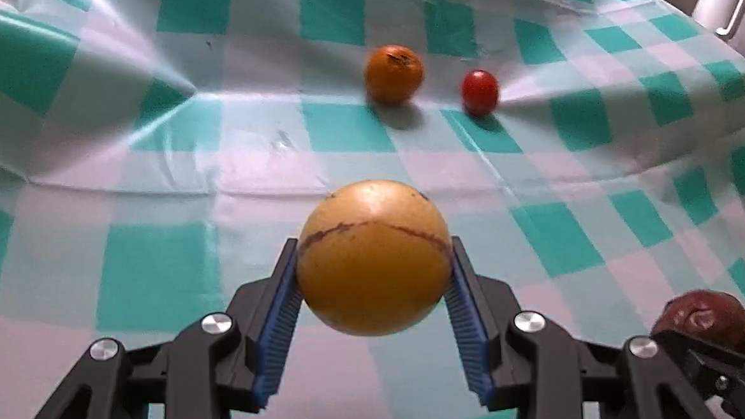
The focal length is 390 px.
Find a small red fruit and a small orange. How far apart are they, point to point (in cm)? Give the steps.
Small red fruit: at (481, 90), depth ~ 31.7 cm
Small orange: at (393, 76), depth ~ 28.4 cm
Difference in the image plane ~ 7.5 cm
Depth difference = 31.7 - 28.4 = 3.3 cm
Total distance = sqrt(difference in the image plane**2 + depth difference**2) = sqrt(7.5**2 + 3.3**2) = 8.2 cm
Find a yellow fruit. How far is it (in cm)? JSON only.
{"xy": [375, 246], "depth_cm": 8.8}
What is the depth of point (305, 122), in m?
0.26
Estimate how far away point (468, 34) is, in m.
0.36
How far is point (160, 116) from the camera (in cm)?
22.3
